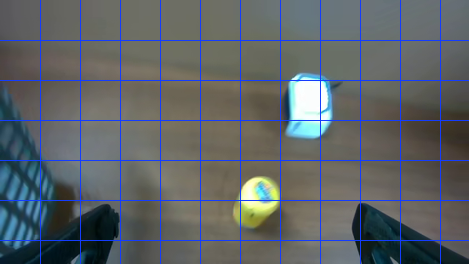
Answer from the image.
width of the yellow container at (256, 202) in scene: 55 millimeters
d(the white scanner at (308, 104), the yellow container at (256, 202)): 279 millimeters
